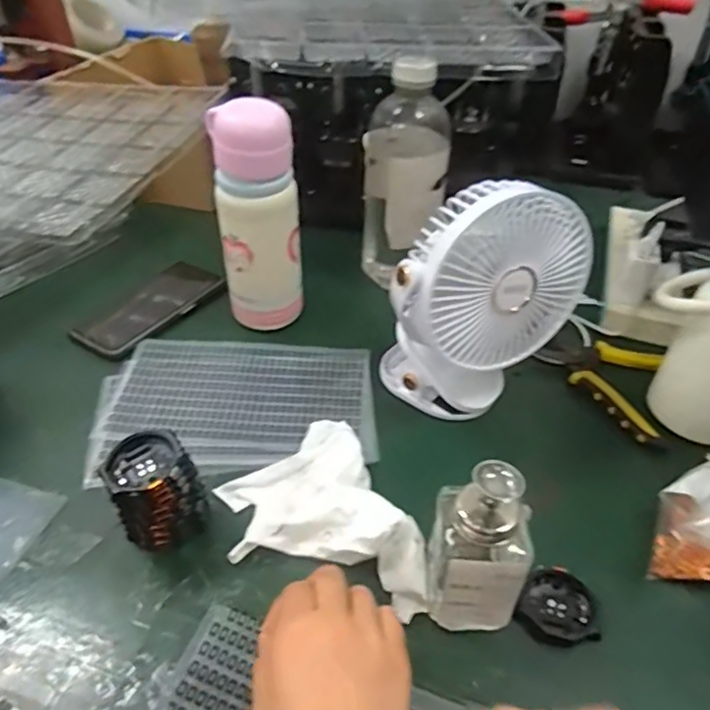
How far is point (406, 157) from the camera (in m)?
0.599
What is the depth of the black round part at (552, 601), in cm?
39.9
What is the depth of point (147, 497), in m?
0.395
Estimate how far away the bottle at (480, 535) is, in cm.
36.6
